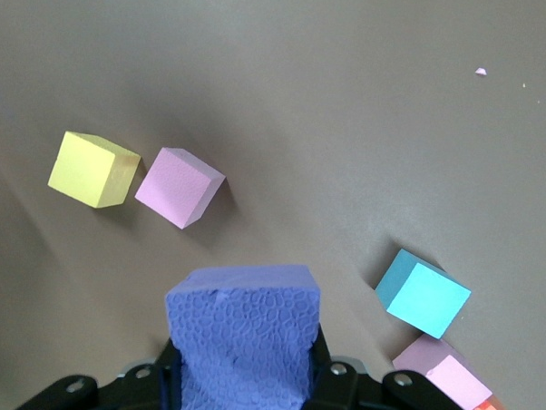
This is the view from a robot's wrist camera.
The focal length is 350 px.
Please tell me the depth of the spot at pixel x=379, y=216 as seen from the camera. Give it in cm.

roughly 39.8 cm

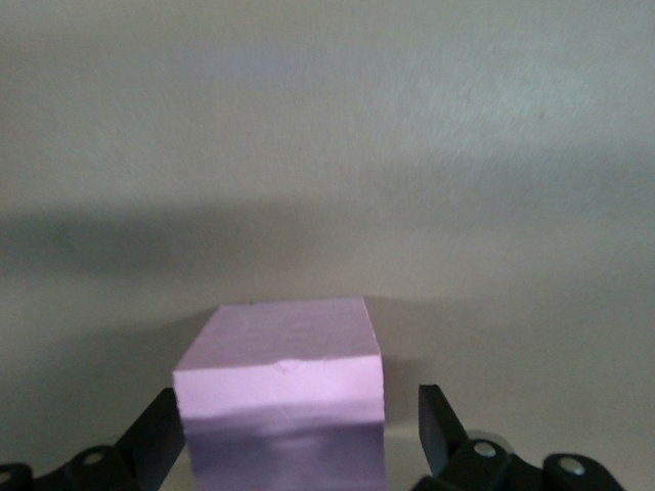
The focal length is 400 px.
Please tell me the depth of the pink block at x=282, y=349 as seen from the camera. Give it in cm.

roughly 12.8 cm

